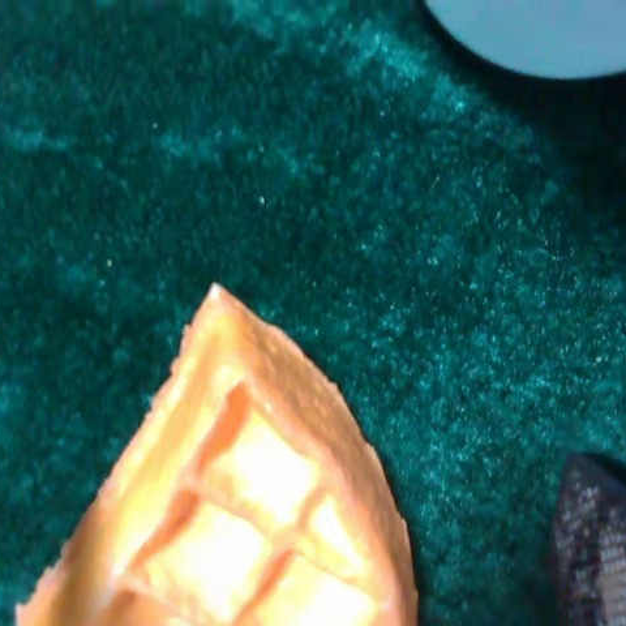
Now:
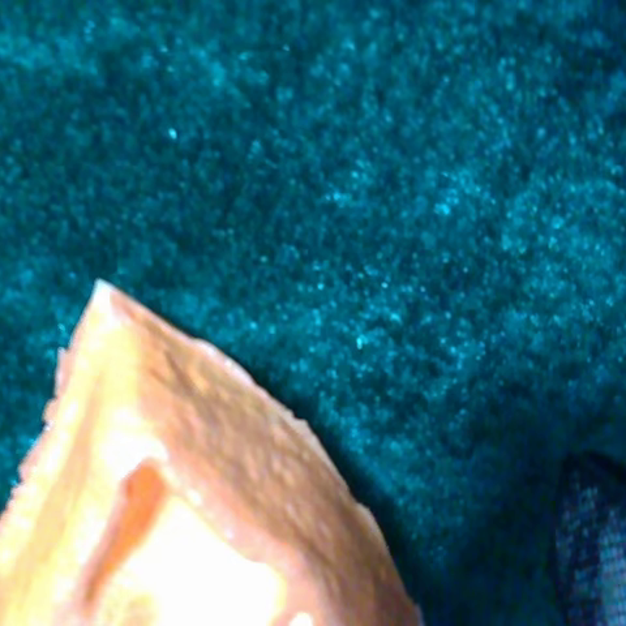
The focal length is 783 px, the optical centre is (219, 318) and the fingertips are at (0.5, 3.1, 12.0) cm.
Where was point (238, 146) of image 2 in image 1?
[302, 211]
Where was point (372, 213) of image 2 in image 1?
[386, 259]
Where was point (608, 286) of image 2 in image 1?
[542, 319]
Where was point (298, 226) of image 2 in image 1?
[337, 264]
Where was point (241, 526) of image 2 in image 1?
[294, 428]
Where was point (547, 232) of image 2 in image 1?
[502, 280]
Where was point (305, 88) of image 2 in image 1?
[347, 177]
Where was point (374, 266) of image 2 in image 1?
[386, 294]
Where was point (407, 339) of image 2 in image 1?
[406, 345]
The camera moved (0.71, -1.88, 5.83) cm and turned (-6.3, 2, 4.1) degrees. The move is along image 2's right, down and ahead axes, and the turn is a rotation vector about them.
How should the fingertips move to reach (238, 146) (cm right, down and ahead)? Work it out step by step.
Same point in image 1: (302, 211)
Lens distortion: small
Without the rotation = (302, 211) rotated by (6.3, -2, -4.1) degrees = (265, 117)
Disparity in y = 117 − 146 = -29 px
Pixels from centre = 117 − 318 = -201 px
Depth = (focal length × move down − pixels from centre × move ahead) / disparity = (783 × (-1.88) − (-201) × 5.83) / (-29) = (-1472.04 − (-1171.83)) / (-29) = -300.21 / (-29) = 10.4 cm
Right of the camera = (x − centre x) × depth / focal length = (238 − 219) × 10.4 / 783 = 0.3 cm
Down from the camera = (y − centre y) × depth / focal length = (146 − 318) × 10.4 / 783 = -2.3 cm
Offset = (right, down, depth) − fingertips = (0.3, -2.3, 10.4) − (0.5, 3.1, 12.0) = (-0.2, -5.4, -1.6) cm
Between the fingers? no
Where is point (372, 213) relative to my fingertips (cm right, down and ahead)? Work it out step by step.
Same point in image 1: (386, 259)
Lens distortion: small
Without the rotation = (386, 259) rotated by (6.3, -2, -4.1) degrees = (352, 161)
Disparity in y = 161 − 213 = -52 px
Pixels from centre = 161 − 318 = -157 px
Depth = (focal length × move down − pixels from centre × move ahead) / disparity = (783 × (-1.88) − (-157) × 5.83) / (-52) = (-1472.04 − (-915.31)) / (-52) = -556.73 / (-52) = 10.7 cm
Right of the camera = (x − centre x) × depth / focal length = (372 − 219) × 10.7 / 783 = 2.1 cm
Down from the camera = (y − centre y) × depth / focal length = (213 − 318) × 10.7 / 783 = -1.4 cm
Offset = (right, down, depth) − fingertips = (2.1, -1.4, 10.7) − (0.5, 3.1, 12.0) = (1.6, -4.5, -1.3) cm
Between the fingers? no
